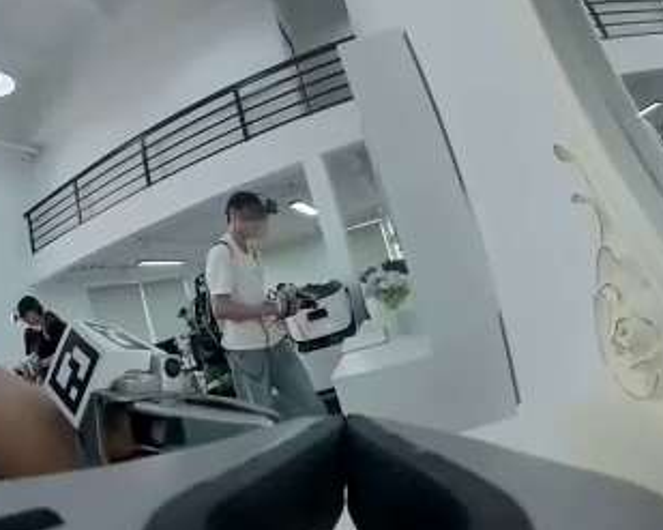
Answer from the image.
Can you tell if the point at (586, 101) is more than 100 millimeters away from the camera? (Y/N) Y
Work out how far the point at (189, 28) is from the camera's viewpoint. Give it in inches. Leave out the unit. 140.8
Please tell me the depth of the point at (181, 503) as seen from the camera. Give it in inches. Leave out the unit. 1.9
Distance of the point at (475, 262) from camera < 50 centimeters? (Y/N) N
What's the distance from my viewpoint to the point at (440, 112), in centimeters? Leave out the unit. 95.9
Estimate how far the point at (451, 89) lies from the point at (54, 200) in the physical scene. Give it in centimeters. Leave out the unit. 594.4
